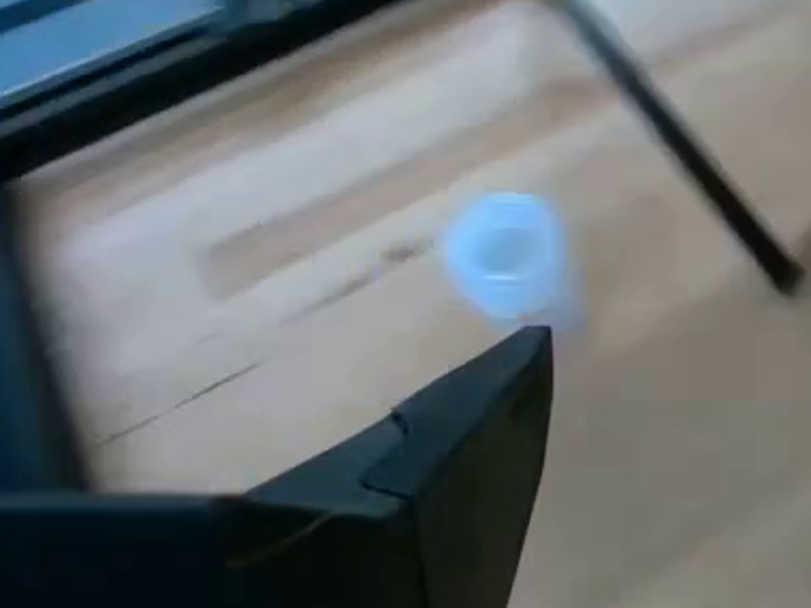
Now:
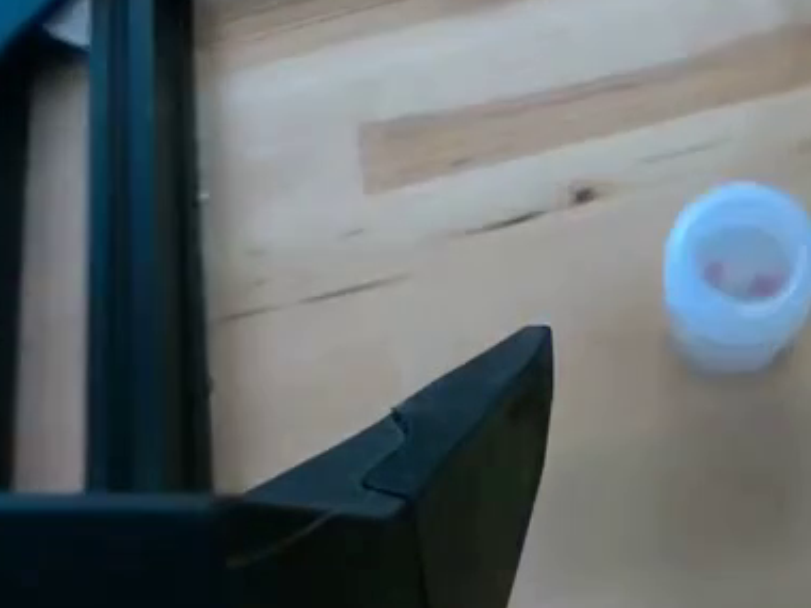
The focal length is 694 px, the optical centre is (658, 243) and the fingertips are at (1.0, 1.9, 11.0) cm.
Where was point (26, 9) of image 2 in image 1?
out of view
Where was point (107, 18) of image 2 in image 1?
out of view
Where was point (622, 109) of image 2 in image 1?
[415, 182]
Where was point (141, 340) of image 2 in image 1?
[24, 477]
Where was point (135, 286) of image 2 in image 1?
[7, 436]
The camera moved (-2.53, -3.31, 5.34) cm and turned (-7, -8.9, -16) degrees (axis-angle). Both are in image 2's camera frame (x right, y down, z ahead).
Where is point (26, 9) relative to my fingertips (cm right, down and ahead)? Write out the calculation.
Match in image 1: out of view, so can't triangulate
Estimated depth ≈ 22.7 cm
Right of the camera ≈ -21.0 cm
Down from the camera ≈ -7.8 cm
From the fingertips = (right, down, depth) - fingertips = (-21.0, -7.8, 22.7) - (1.0, 1.9, 11.0) = (-22.0, -9.7, 11.7) cm
Between the fingers? no
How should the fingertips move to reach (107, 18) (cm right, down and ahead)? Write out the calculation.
Match in image 1: out of view, so can't triangulate
Estimated depth ≈ 22.5 cm
Right of the camera ≈ -18.1 cm
Down from the camera ≈ -7.4 cm
From the fingertips = (right, down, depth) - fingertips = (-18.1, -7.4, 22.5) - (1.0, 1.9, 11.0) = (-19.1, -9.3, 11.5) cm
Between the fingers? no
